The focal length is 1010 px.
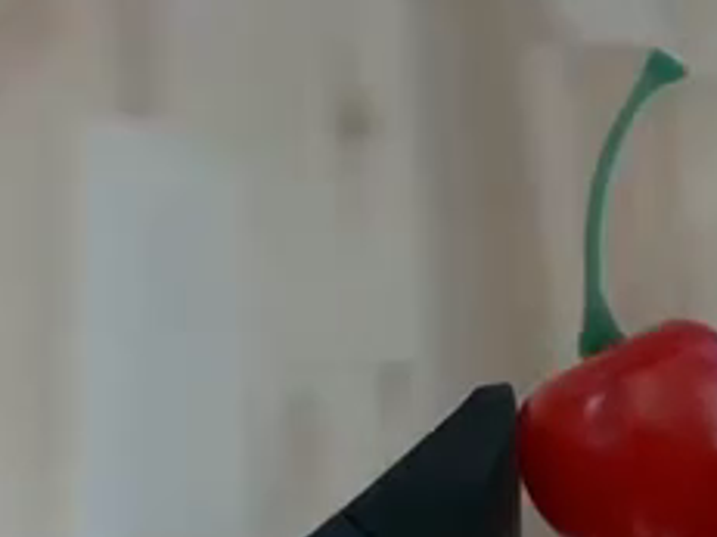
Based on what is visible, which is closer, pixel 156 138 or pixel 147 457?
pixel 147 457

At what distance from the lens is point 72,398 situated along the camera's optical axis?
0.864ft

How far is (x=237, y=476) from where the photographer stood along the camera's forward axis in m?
0.262

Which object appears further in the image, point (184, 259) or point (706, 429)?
point (184, 259)

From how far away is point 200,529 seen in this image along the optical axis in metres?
0.258

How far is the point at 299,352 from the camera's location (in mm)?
273

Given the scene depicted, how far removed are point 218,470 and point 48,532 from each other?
0.040 metres

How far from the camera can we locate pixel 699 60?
1.034 feet

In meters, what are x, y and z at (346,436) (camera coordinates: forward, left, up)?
(0.268, 0.002, -0.044)

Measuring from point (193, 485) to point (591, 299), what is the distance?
0.383 feet

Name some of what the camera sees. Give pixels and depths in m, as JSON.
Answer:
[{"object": "red cherry", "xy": [647, 451], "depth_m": 0.088}]

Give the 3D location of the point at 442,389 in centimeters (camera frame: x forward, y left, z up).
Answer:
(27.4, -2.3, -3.3)

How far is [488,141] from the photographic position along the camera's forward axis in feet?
0.974

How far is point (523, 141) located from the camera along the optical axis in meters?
0.298

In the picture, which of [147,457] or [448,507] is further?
[147,457]

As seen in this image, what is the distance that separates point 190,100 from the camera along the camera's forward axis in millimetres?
290

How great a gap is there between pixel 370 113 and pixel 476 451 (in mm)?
217

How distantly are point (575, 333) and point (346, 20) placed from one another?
115 millimetres
